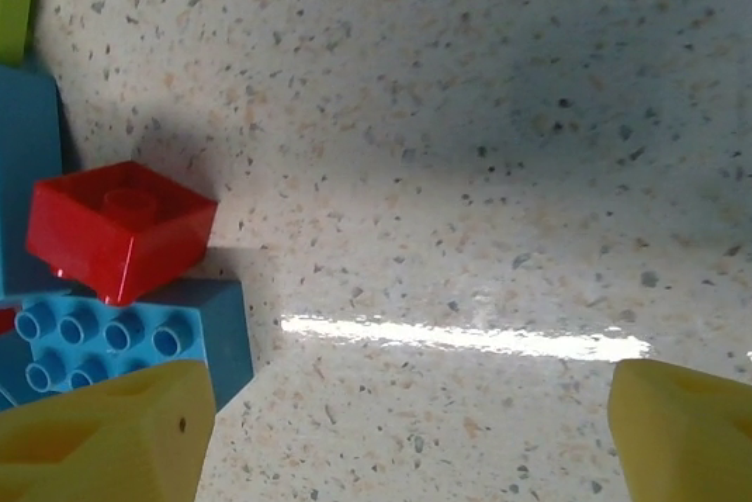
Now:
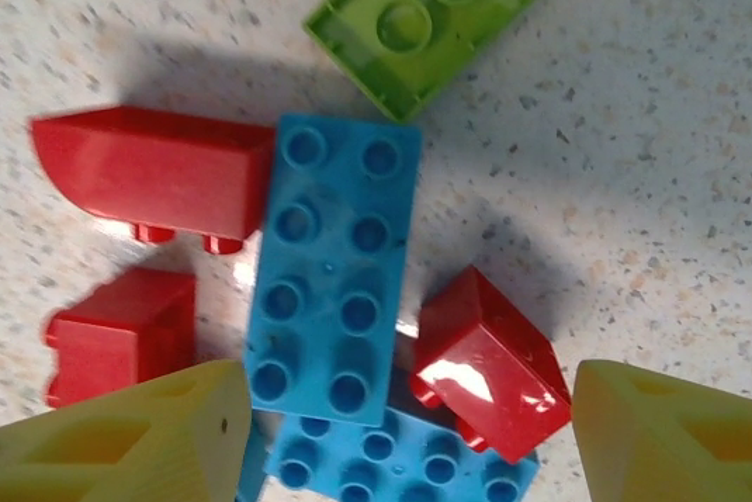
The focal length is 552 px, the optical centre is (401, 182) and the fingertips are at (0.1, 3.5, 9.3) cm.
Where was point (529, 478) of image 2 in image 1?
[199, 325]
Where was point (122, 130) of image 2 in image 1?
out of view
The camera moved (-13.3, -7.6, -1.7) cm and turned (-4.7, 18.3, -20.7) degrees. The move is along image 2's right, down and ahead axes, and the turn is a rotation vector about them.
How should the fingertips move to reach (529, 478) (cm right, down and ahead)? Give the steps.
Match in image 1: (199, 325)
Lens distortion: small
Without the rotation = (199, 325) rotated by (4.7, -18.3, 20.7) degrees = (-68, 171)
Shift in x = -68 - 529 = -597 px
Pixels from centre = -68 - 401 = -469 px
Depth = (focal length × move right - pixels from centre × move ahead) / shift = (552 × (-13.3) - (-469) × (-1.7)) / (-597) = (-7341.6 - 797.3) / (-597) = -8138.9 / (-597) = 13.6 cm
Right of the camera = (x - centre x) × depth / focal length = (529 - 401) × 13.6 / 552 = 3.2 cm
Down from the camera = (y - centre y) × depth / focal length = (478 - 182) × 13.6 / 552 = 7.3 cm
From the fingertips = (right, down, depth) - fingertips = (3.2, 7.3, 13.6) - (0.1, 3.5, 9.3) = (3.1, 3.8, 4.3) cm
Between the fingers? no
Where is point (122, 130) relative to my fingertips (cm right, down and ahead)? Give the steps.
Match in image 1: out of view, so can't triangulate
Estimated depth ≈ 11.1 cm
Right of the camera = (x - centre x) × depth / focal length = (122 - 401) × 11.1 / 552 = -5.6 cm
Down from the camera = (y - centre y) × depth / focal length = (130 - 182) × 11.1 / 552 = -1.0 cm
From the fingertips = (right, down, depth) - fingertips = (-5.6, -1.0, 11.1) - (0.1, 3.5, 9.3) = (-5.7, -4.5, 1.8) cm
Between the fingers? no
